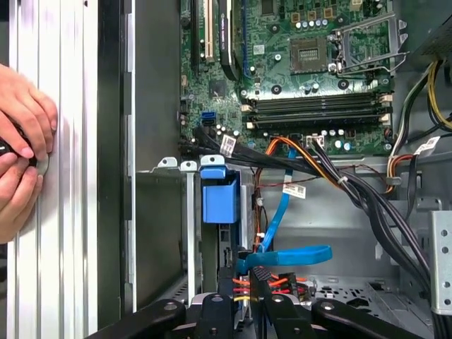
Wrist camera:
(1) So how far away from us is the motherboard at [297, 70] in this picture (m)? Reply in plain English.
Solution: The distance from the camera to the motherboard at [297, 70] is 0.329 m.
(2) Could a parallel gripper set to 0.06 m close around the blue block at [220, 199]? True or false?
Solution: true
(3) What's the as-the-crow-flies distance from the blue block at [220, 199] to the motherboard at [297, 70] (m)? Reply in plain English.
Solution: The straight-line distance between the blue block at [220, 199] and the motherboard at [297, 70] is 0.211 m.
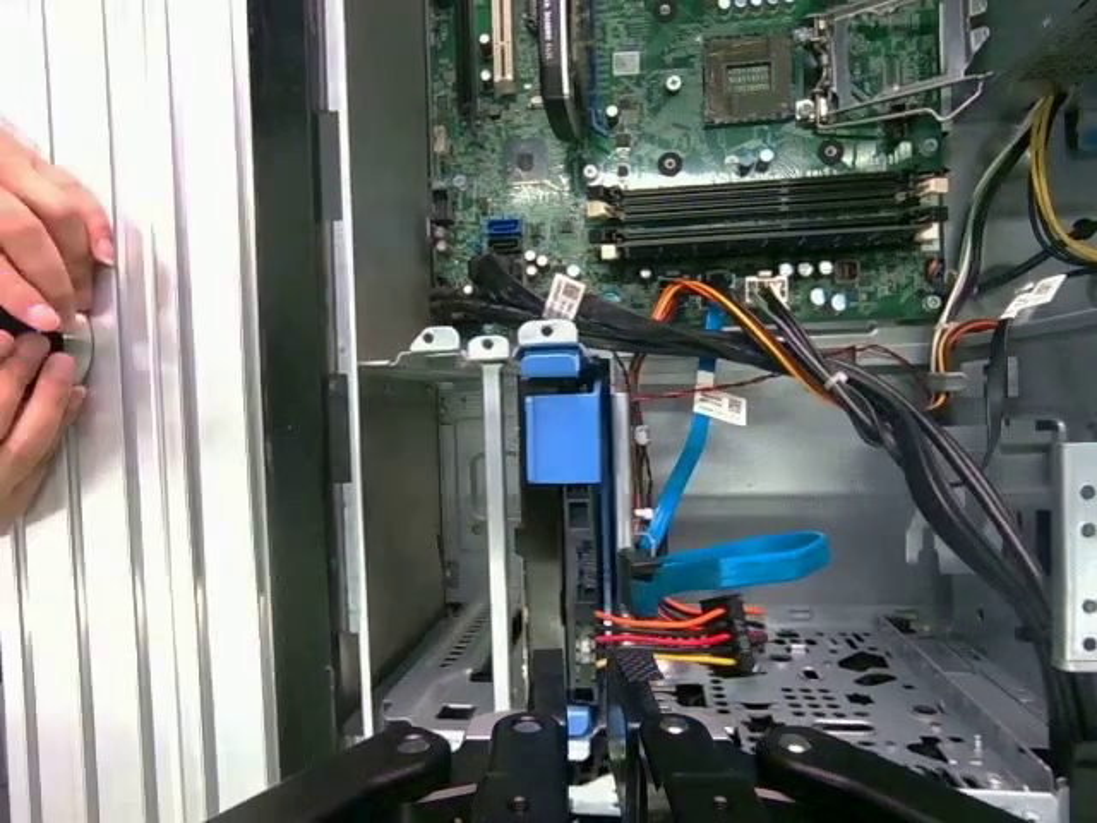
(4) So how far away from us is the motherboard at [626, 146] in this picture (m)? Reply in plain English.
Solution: The distance from the camera to the motherboard at [626, 146] is 0.336 m.
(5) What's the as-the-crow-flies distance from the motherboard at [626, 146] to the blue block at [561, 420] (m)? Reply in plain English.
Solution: The straight-line distance between the motherboard at [626, 146] and the blue block at [561, 420] is 0.195 m.
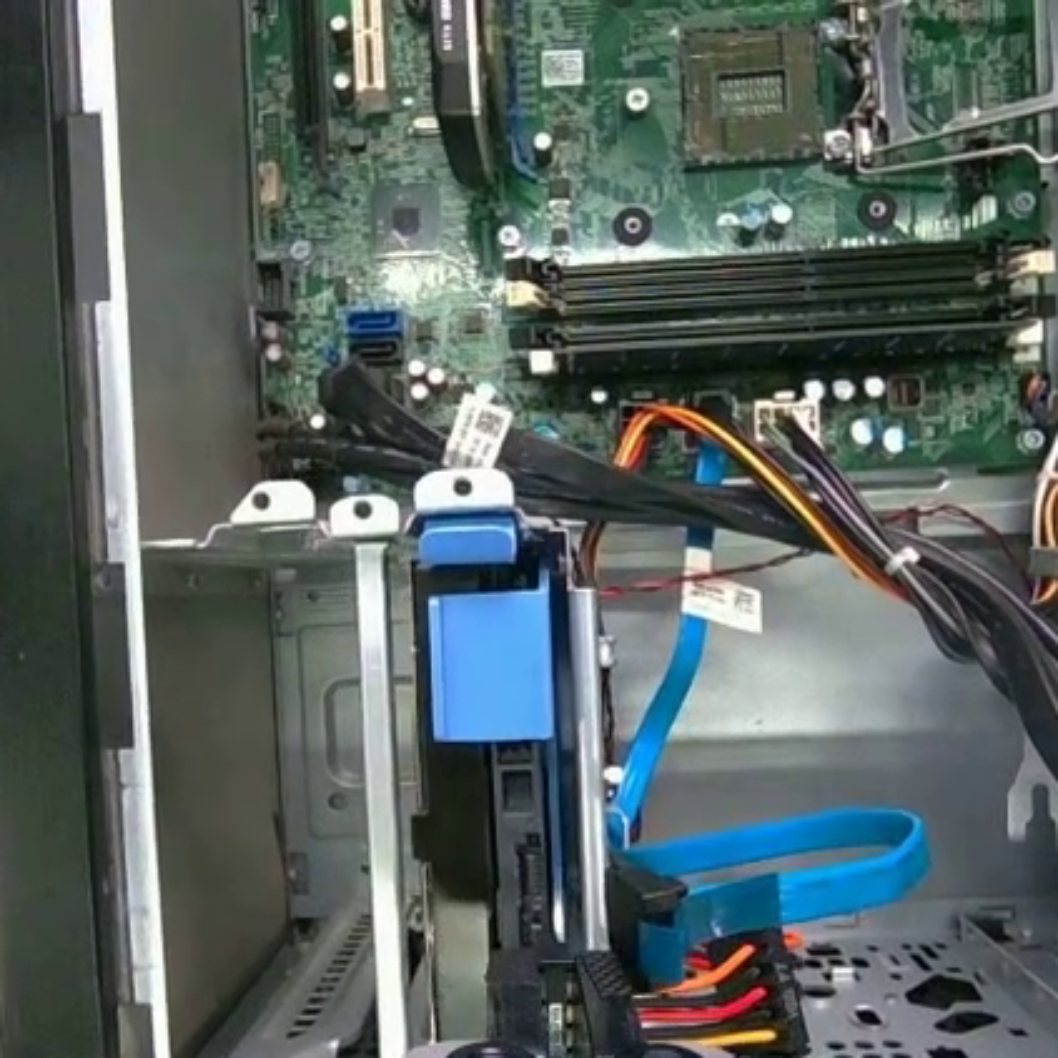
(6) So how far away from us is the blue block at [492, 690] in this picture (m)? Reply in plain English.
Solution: The distance from the camera to the blue block at [492, 690] is 0.177 m.
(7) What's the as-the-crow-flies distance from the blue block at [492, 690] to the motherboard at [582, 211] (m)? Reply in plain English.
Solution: The straight-line distance between the blue block at [492, 690] and the motherboard at [582, 211] is 0.199 m.
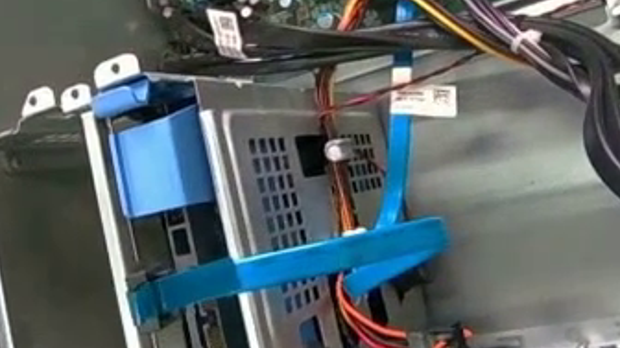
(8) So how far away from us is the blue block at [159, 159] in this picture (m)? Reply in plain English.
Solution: The distance from the camera to the blue block at [159, 159] is 0.215 m.
